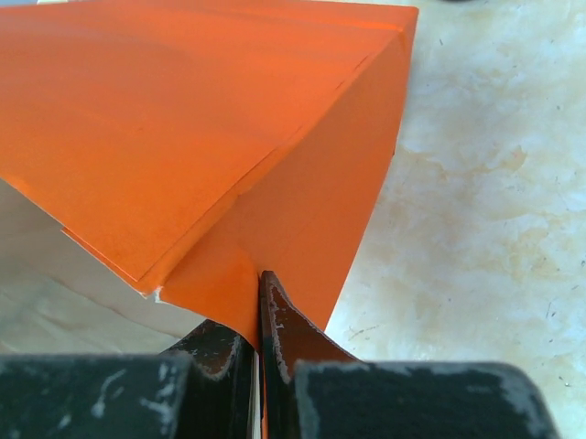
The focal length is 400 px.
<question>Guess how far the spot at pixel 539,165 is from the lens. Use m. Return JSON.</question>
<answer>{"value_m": 0.31}</answer>
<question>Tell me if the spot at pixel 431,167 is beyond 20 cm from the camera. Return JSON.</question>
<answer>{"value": true}</answer>
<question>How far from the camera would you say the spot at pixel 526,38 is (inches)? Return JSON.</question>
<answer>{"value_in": 13}</answer>
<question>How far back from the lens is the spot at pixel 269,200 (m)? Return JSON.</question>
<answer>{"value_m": 0.13}</answer>
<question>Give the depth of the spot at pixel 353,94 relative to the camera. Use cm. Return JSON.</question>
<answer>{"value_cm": 18}</answer>
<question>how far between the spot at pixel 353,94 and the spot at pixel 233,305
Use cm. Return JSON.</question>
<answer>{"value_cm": 12}</answer>
